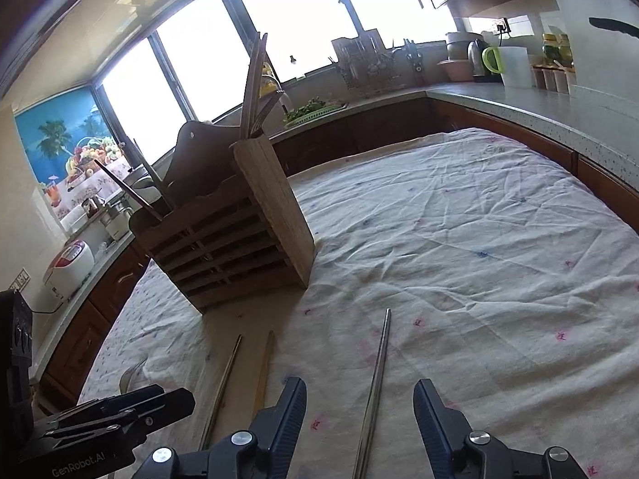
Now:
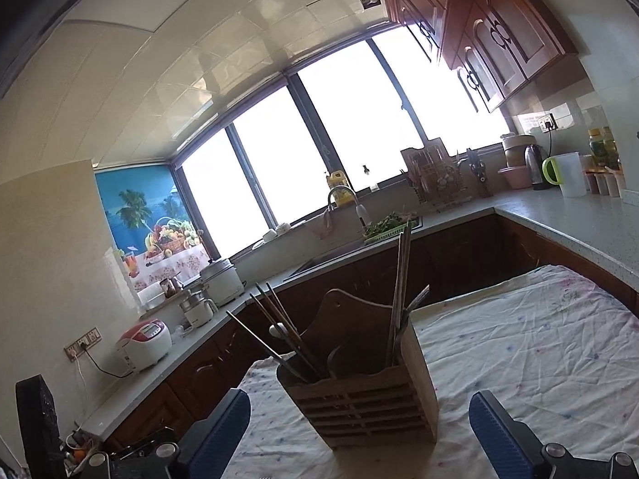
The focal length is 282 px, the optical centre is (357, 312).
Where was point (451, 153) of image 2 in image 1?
[387, 45]
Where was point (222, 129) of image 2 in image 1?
[145, 39]
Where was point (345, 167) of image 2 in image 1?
[271, 59]
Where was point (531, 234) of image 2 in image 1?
[461, 110]
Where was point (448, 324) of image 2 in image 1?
[346, 176]
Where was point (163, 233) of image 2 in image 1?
[84, 153]
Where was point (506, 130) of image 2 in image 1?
[453, 29]
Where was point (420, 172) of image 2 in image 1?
[350, 59]
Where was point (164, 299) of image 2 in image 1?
[86, 220]
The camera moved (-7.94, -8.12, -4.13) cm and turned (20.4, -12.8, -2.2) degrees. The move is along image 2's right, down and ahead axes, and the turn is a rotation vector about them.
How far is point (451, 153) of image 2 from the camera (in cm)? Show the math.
In image 1: (387, 45)
Lens distortion: too large to triangulate
Depth by eye ≈ 153.6 cm
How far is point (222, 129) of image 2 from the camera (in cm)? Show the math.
In image 1: (145, 39)
Lens distortion: too large to triangulate
Depth by eye ≈ 179.8 cm
